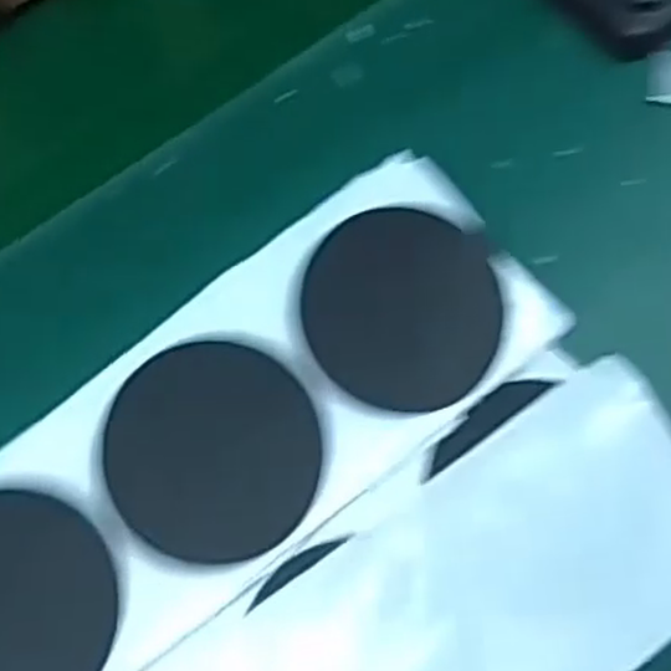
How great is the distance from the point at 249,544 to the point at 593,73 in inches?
11.09

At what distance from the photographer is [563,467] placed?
40.0cm

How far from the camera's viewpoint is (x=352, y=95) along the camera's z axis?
0.47 m

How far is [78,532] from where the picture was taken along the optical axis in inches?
15.75

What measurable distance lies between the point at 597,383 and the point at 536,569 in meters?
0.08

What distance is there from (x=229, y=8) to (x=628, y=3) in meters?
0.23

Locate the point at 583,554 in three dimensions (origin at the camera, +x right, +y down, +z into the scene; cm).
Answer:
(10.3, 9.0, 39.0)

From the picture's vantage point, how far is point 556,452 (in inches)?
15.86

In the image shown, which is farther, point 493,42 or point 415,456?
point 493,42

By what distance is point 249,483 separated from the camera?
403mm

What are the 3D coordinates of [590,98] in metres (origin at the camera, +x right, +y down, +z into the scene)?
(0.130, -0.120, 0.462)

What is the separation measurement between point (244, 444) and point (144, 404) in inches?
1.81

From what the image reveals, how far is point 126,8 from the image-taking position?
0.53 metres

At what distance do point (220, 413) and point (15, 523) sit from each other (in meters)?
0.09

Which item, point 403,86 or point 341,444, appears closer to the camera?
point 341,444

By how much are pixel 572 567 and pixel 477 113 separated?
0.733 ft

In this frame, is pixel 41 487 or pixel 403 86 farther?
pixel 403 86

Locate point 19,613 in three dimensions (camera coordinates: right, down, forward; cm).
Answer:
(-12.3, 10.8, 39.5)

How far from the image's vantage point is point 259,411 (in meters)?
0.41

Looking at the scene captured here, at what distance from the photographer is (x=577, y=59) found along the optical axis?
465 mm

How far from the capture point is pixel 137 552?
395mm
